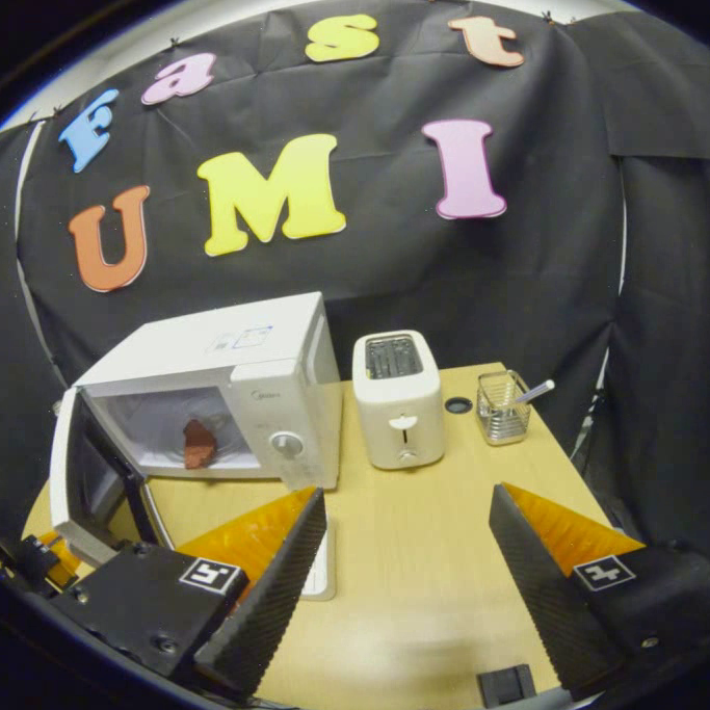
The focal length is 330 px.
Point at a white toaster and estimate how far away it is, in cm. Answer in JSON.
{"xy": [397, 379], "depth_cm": 48.2}
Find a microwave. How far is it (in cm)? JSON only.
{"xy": [227, 369], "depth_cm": 38.1}
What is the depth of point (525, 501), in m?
0.118
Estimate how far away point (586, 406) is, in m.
1.002
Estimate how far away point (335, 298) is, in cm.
80.0
